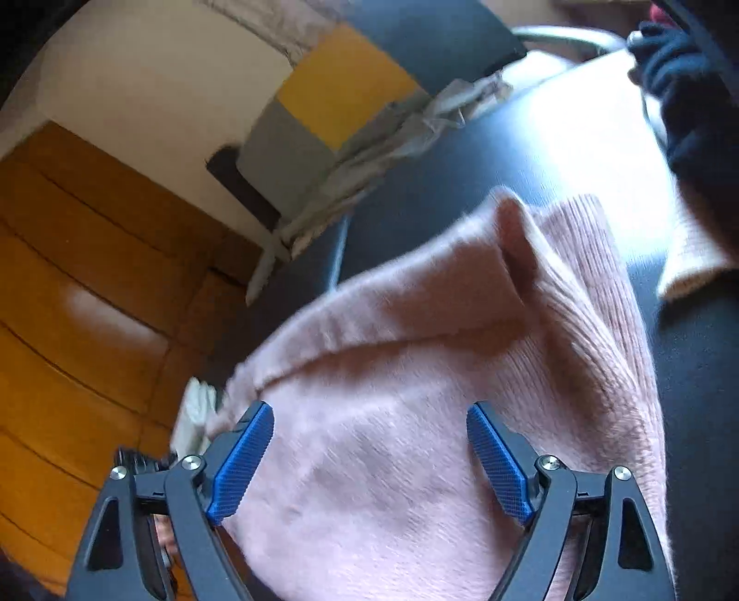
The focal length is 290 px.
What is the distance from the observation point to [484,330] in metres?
0.156

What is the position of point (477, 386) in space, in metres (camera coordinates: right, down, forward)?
(0.058, 0.033, 0.145)

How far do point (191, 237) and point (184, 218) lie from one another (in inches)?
5.55

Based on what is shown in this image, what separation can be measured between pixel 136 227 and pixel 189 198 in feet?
1.230

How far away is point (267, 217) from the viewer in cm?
123.9

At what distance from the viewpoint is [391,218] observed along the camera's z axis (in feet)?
1.177

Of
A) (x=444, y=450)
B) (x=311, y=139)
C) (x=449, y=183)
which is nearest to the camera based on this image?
(x=444, y=450)

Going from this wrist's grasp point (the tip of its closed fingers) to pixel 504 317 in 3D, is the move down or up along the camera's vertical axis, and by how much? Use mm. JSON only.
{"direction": "up", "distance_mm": 41}

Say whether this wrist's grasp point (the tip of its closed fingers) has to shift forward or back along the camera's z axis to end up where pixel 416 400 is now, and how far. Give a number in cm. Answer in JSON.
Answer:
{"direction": "forward", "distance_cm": 3.6}

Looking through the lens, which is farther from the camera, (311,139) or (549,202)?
(311,139)

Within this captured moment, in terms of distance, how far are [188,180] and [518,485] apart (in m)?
1.801

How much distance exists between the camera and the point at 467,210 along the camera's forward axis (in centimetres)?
25.1

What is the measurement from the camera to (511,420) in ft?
0.403

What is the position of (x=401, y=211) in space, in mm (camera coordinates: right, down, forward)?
(41, -148, 351)

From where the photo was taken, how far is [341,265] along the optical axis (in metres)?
0.402

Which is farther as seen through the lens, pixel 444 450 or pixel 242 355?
pixel 242 355

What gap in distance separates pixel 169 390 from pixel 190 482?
132.6 cm

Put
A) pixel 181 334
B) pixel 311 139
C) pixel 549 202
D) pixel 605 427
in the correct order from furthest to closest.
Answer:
1. pixel 181 334
2. pixel 311 139
3. pixel 549 202
4. pixel 605 427

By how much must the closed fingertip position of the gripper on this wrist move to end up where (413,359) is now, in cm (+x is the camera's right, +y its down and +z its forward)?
(2.7, -1.5, 5.3)

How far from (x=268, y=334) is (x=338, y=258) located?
0.638 feet

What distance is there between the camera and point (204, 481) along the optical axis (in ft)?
0.237

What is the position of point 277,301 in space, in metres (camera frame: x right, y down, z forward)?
(-0.184, -0.048, 0.552)

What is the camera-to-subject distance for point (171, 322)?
1137 millimetres

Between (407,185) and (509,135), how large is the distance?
6.58 inches

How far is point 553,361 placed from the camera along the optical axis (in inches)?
4.59

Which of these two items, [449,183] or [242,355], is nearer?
[449,183]

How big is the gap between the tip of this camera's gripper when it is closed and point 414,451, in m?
0.046
